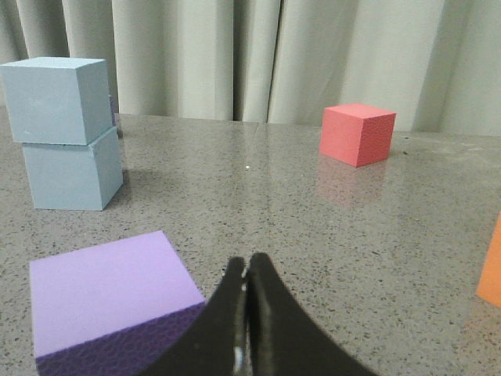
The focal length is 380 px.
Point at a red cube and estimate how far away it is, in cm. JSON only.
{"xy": [357, 131], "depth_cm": 44.7}
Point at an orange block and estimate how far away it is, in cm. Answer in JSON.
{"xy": [489, 285], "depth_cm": 24.7}
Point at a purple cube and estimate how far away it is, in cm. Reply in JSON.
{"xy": [112, 303], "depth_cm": 15.2}
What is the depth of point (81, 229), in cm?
31.5
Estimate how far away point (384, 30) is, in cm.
57.2
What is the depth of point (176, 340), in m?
0.073
